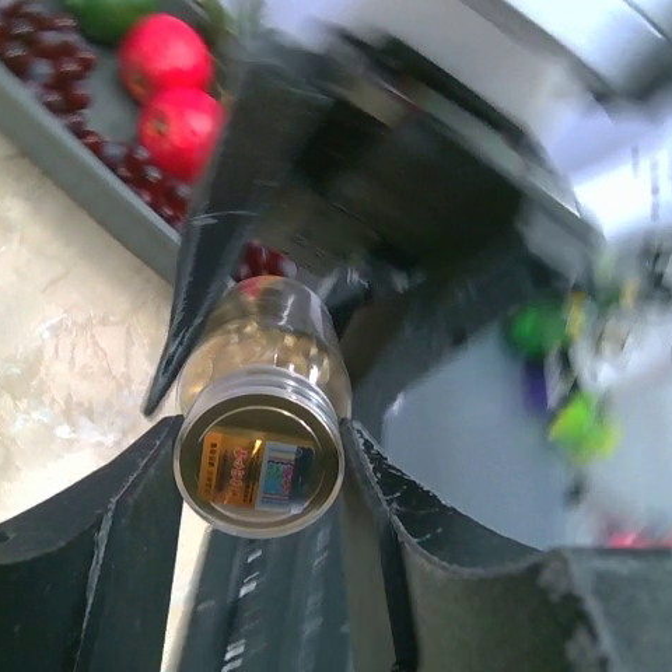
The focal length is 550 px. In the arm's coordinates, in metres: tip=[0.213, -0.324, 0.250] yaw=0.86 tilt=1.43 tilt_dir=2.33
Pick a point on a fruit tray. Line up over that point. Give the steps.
Fruit tray: pixel (51, 139)
Where the gripper would land: (261, 430)
Offset right in the image ~ -0.064 m
Offset up in the image ~ 0.255 m
Image right, in the arm's axes = (cos(yaw), sin(yaw)) = (cos(0.86), sin(0.86)) = (0.652, 0.758)
Image up, in the arm's axes = (-sin(yaw), cos(yaw)) = (-0.758, 0.652)
Move = offset right * image right + offset up * image up = -0.064 * (0.652, 0.758) + 0.255 * (-0.758, 0.652) = (-0.235, 0.118) m
New position = tip + move = (0.213, -0.324) + (-0.235, 0.118) = (-0.022, -0.206) m
Distance to move = sqrt((-0.235)**2 + 0.118**2) = 0.263 m
Lined up to begin with (within 0.02 m)? 0.263 >= 0.02, so no
